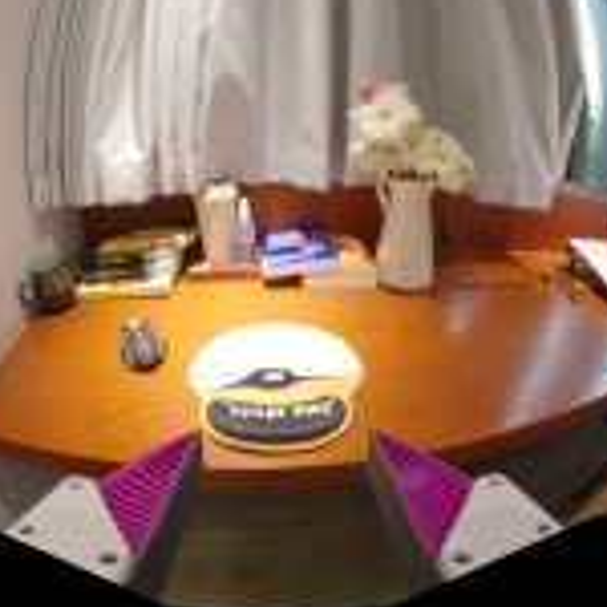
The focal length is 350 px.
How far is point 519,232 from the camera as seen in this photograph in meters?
0.90

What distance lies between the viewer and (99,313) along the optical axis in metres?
0.59

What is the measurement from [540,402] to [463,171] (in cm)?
39.5

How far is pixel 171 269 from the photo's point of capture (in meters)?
0.68

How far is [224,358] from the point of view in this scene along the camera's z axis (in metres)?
0.49

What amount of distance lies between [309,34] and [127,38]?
0.34 m

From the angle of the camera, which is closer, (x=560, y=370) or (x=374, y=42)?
(x=560, y=370)

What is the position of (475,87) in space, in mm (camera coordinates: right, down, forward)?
(378, -457, 583)

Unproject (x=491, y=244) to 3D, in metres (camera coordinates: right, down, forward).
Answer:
(0.549, -0.167, 0.915)

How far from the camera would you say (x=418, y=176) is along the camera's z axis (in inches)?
23.20

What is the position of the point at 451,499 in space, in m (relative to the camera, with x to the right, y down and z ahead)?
(0.048, 0.062, 0.093)

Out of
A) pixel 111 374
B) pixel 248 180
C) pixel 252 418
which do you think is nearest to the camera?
pixel 252 418

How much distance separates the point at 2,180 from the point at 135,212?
376 mm

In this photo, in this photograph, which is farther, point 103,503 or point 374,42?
point 374,42

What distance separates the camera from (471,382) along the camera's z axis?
0.45 m

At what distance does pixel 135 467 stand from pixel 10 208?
2.163 feet

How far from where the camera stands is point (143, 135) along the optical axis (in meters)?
0.53

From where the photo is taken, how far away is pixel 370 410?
412mm

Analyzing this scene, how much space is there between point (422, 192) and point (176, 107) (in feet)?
1.57

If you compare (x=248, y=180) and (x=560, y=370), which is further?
(x=248, y=180)

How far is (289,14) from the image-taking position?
55.7 centimetres

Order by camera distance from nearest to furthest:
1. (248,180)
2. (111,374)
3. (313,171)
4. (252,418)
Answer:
(252,418) → (111,374) → (313,171) → (248,180)

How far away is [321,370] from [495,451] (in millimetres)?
262
